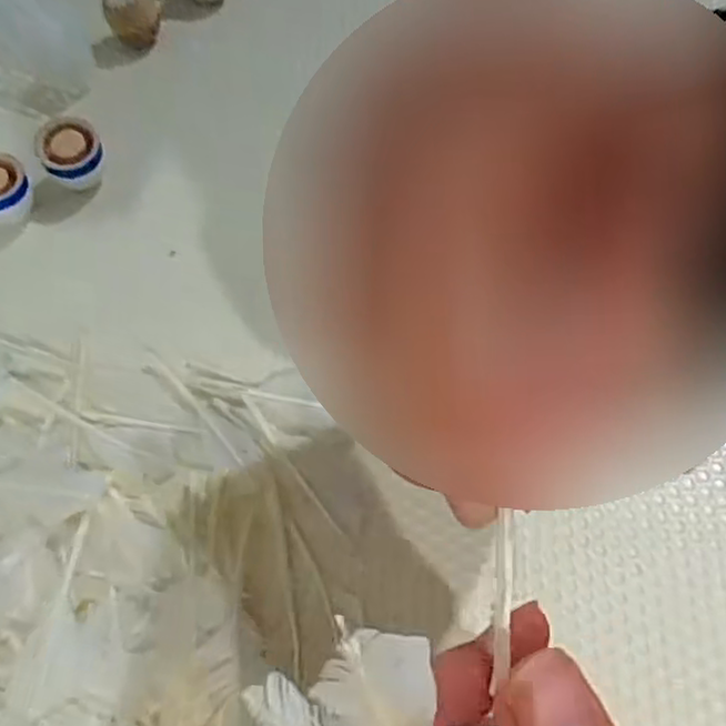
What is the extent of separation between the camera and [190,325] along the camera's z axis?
307 mm

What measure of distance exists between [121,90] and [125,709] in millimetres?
286

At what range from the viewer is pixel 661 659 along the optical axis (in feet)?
0.771

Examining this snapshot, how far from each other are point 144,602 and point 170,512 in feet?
0.105

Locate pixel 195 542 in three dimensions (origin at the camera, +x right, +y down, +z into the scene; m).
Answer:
(-0.056, 0.060, 0.256)

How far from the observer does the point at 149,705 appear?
22.4 centimetres

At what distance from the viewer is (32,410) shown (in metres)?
0.290

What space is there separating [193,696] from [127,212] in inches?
8.28

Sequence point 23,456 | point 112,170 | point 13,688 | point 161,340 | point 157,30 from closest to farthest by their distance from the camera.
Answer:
1. point 13,688
2. point 23,456
3. point 161,340
4. point 112,170
5. point 157,30

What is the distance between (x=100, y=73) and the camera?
1.260 feet

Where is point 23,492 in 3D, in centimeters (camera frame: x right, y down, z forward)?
(-11.2, 4.3, 25.7)

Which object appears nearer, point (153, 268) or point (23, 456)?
point (23, 456)

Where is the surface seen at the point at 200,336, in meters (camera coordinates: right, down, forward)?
(-0.064, -0.010, 0.304)

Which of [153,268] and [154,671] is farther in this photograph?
[153,268]

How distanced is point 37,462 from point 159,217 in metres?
0.124

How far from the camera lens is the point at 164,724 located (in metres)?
0.222

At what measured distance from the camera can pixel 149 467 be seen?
275mm

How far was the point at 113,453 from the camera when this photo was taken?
0.277 m

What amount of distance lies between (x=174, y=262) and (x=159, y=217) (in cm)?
2.8

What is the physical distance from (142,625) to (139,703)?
0.024 meters

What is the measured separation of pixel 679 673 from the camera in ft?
0.763

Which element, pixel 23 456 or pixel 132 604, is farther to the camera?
pixel 23 456

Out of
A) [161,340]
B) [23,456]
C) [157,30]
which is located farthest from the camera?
[157,30]
